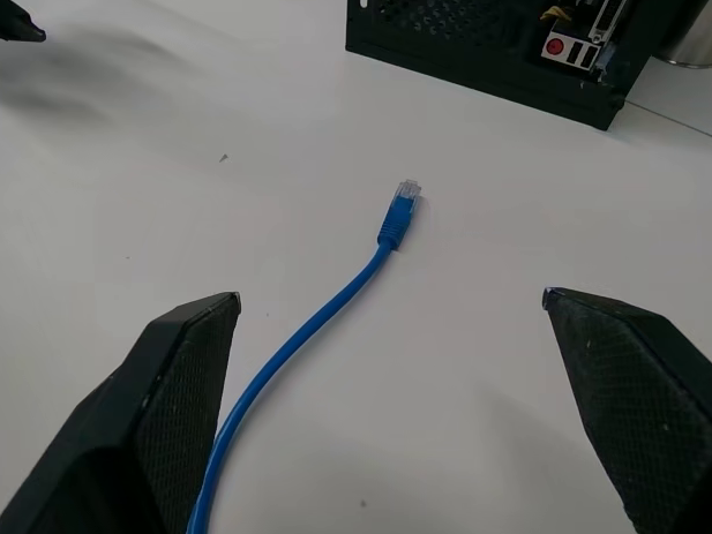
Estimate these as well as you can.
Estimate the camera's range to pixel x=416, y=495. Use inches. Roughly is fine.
5 in.

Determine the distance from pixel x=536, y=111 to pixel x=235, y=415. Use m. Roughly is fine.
0.26 m.

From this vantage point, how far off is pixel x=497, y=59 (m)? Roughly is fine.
0.29 m.

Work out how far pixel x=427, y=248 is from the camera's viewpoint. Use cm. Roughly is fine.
21 cm.

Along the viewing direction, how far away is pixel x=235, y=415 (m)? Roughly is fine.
0.15 m.

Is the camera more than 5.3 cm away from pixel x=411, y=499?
Yes.

